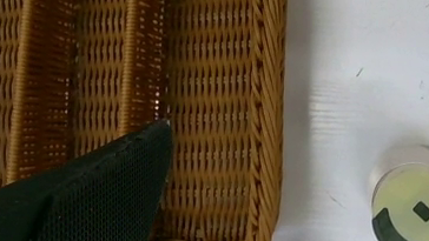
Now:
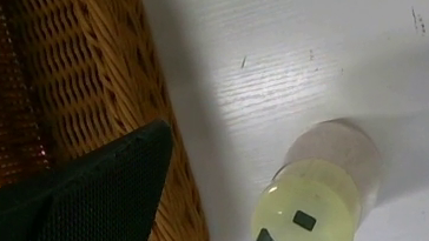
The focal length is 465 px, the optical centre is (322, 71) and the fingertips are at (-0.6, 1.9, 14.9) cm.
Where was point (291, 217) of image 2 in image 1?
[412, 206]
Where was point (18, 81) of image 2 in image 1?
[159, 26]
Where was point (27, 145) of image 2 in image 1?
[150, 82]
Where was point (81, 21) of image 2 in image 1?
out of view
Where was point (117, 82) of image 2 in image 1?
[268, 53]
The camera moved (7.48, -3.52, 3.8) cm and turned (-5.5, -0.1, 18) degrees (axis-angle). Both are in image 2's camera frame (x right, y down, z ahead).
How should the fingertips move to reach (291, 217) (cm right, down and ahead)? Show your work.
In image 1: (412, 206)
Lens distortion: small
Corrected for the turn = (412, 206) rotated by (5.5, 0.1, -18) degrees = (441, 126)
Parallax in x = 441 - 291 = 150 px
Pixels from centre = 441 - 322 = 119 px
Depth = (focal length × move right - pixels from centre × move ahead) / parallax = (465 × 7.48 - 119 × 3.8) / 150 = (3478.2 - 452.2) / 150 = 3026 / 150 = 20.2 cm
Right of the camera = (x - centre x) × depth / focal length = (291 - 322) × 20.2 / 465 = -1.3 cm
Down from the camera = (y - centre y) × depth / focal length = (217 - 71) × 20.2 / 465 = 6.3 cm
From the fingertips = (right, down, depth) - fingertips = (-1.3, 6.3, 20.2) - (-0.6, 1.9, 14.9) = (-0.7, 4.4, 5.3) cm
Would closing now pinch that exact spot? no
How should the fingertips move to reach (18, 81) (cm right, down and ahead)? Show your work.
In image 1: (159, 26)
Lens distortion: small
Corrected for the turn = (159, 26) rotated by (5.5, 0.1, -18) degrees = (146, 34)
Parallax in x = 146 - 18 = 128 px
Pixels from centre = 146 - 322 = -176 px
Depth = (focal length × move right - pixels from centre × move ahead) / parallax = (465 × 7.48 - (-176) × 3.8) / 128 = (3478.2 - (-668.8)) / 128 = 4147 / 128 = 32.4 cm
Right of the camera ≈ -21.5 cm
Down from the camera ≈ 0.7 cm
From the fingertips = (right, down, depth) - fingertips = (-21.5, 0.7, 32.4) - (-0.6, 1.9, 14.9) = (-20.9, -1.2, 17.5) cm
Would closing now pinch that exact spot? no
